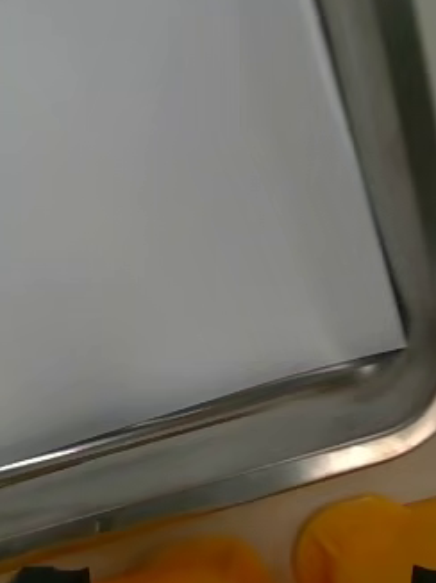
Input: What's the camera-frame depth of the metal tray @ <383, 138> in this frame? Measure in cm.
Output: roughly 22.0 cm
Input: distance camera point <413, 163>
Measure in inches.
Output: roughly 8.3 in
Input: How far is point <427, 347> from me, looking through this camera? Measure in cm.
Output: roughly 23.8 cm
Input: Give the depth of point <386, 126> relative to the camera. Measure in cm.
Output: roughly 21.6 cm
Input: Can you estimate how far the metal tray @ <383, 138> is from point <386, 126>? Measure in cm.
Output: roughly 0.6 cm
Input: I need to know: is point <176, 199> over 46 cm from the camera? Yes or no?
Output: no
